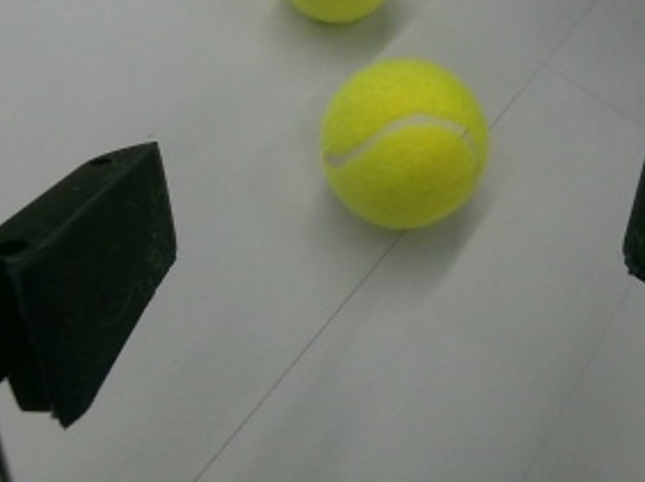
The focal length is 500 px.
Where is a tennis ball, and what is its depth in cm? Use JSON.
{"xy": [403, 124], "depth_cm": 17.0}
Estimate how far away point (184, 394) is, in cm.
18.4
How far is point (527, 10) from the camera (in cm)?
29.0
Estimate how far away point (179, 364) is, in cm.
18.9
